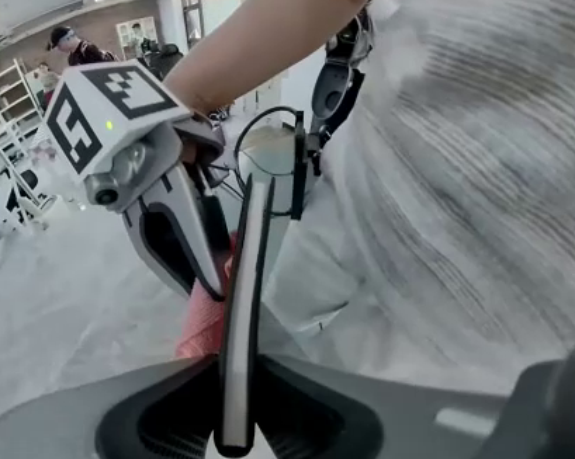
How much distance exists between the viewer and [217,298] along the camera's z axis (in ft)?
0.455

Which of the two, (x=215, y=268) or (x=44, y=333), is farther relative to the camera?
(x=44, y=333)

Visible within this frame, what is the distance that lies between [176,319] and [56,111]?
10.71 inches

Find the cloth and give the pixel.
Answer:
(203, 323)

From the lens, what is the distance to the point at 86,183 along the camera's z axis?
10.7 centimetres

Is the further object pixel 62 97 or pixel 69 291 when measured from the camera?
pixel 69 291

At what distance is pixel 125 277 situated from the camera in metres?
0.272

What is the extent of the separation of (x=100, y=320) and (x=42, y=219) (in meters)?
1.740

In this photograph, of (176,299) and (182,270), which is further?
(176,299)

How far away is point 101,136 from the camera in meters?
0.088

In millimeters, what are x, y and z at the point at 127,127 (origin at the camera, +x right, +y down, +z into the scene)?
(-81, -58, 88)

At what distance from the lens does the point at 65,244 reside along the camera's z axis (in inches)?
11.04

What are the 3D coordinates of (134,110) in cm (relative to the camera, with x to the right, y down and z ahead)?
(-8.4, -7.3, 9.5)

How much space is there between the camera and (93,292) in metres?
0.241

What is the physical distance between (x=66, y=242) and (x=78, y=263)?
0.078m

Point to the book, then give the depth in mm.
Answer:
(239, 305), 99 mm

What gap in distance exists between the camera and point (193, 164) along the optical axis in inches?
6.26

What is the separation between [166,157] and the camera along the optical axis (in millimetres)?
121

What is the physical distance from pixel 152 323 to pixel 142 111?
269mm
